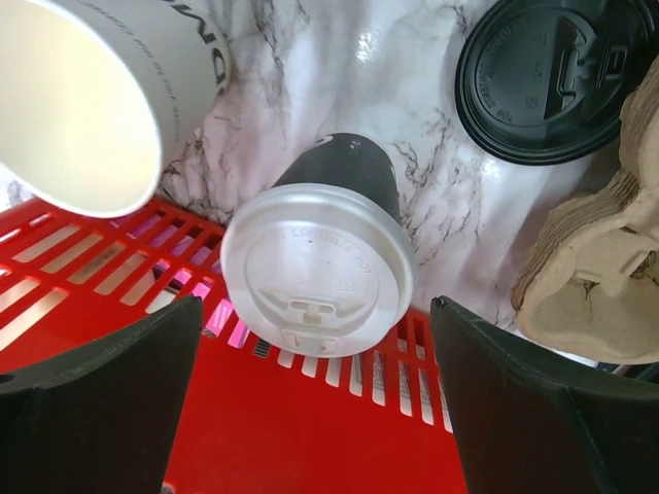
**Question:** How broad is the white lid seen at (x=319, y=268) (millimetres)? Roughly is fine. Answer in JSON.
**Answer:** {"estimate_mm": 85}

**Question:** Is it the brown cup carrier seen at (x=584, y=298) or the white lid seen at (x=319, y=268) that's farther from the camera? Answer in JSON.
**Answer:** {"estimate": "brown cup carrier"}

